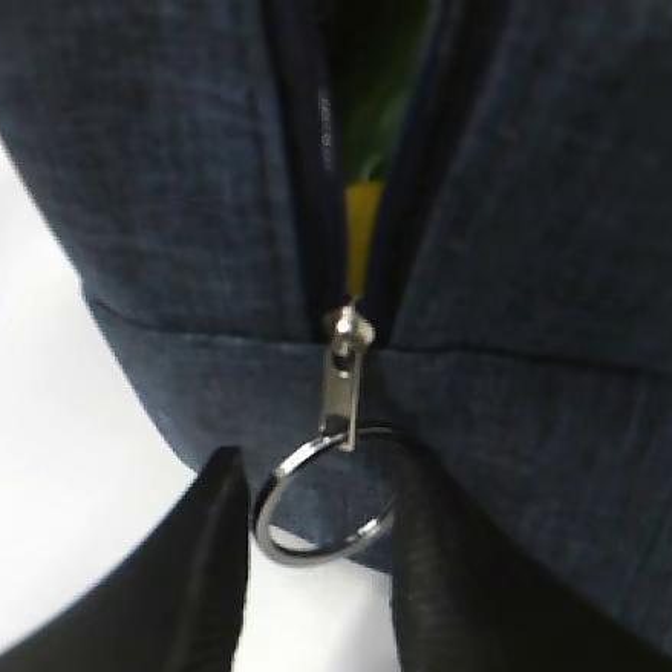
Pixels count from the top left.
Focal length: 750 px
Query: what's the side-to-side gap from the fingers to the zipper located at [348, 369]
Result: Right by 0.5 cm.
